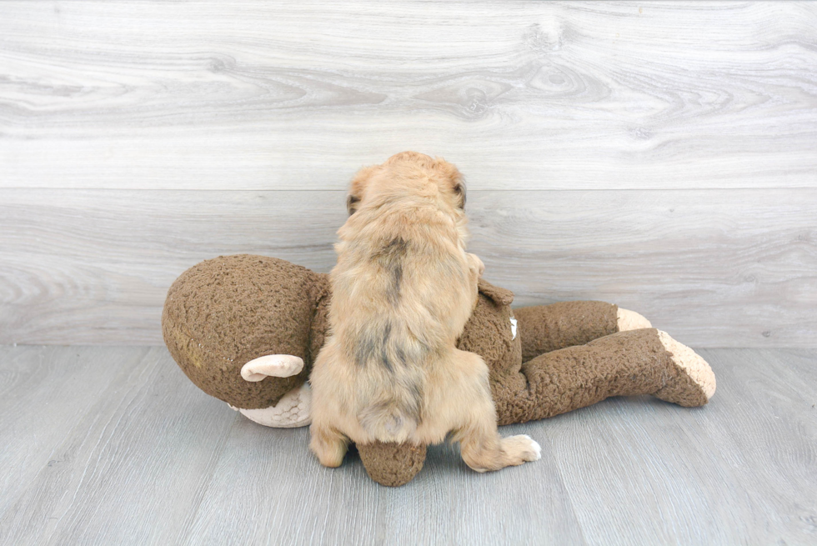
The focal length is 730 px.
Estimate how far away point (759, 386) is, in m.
0.863
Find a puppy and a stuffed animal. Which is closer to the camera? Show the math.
Puppy: at (405, 324), depth ≈ 65.3 cm
Stuffed animal: at (520, 350), depth ≈ 80.5 cm
Compare the depths: 65.3 < 80.5
Closer to the camera: puppy
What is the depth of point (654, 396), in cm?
83.8
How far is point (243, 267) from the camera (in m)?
0.753
